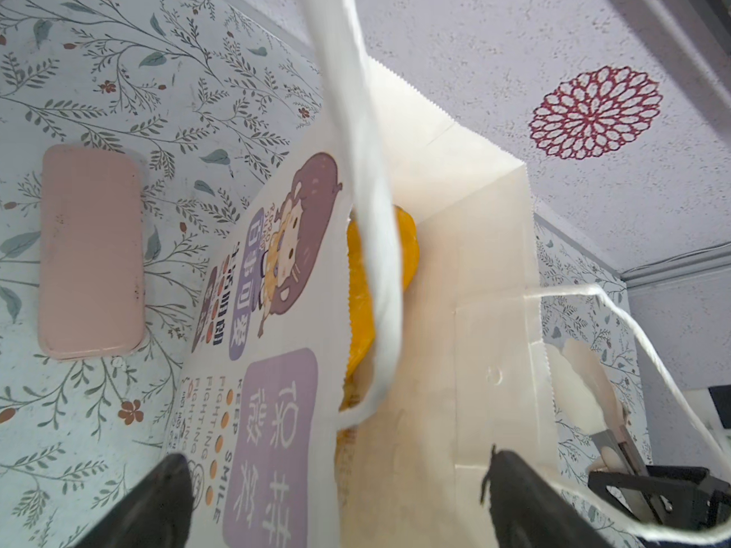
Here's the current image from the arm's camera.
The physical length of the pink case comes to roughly 16 cm.
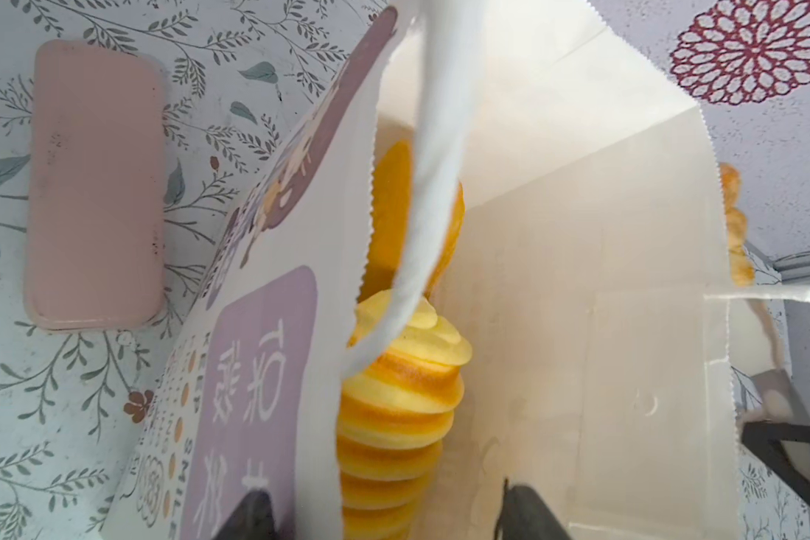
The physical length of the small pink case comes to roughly 16 cm.
